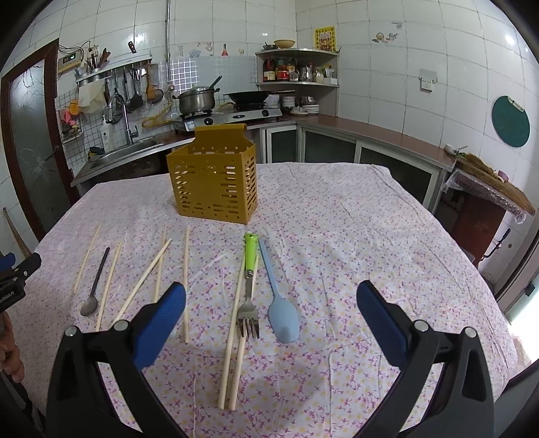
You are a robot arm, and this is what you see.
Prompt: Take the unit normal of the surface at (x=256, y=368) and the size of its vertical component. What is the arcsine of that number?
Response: Approximately 90°.

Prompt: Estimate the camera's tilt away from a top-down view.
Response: Approximately 55°.

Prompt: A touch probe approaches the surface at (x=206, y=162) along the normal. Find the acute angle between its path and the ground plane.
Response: Approximately 1°.

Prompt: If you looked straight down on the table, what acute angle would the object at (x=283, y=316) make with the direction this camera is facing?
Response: Approximately 18°.

